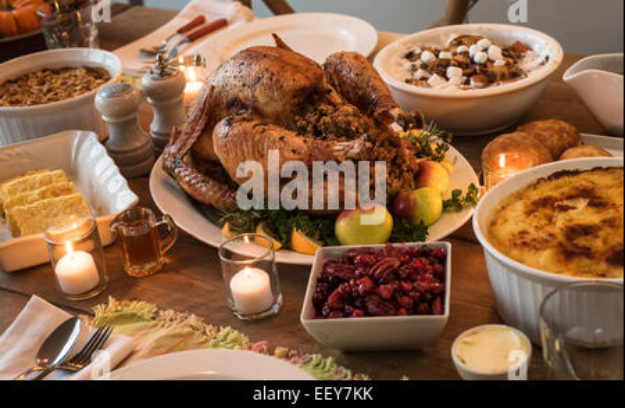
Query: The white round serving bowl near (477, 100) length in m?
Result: approximately 0.24 m
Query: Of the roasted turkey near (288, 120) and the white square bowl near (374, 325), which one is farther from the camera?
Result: the roasted turkey
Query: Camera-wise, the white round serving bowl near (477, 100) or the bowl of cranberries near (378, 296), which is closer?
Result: the bowl of cranberries
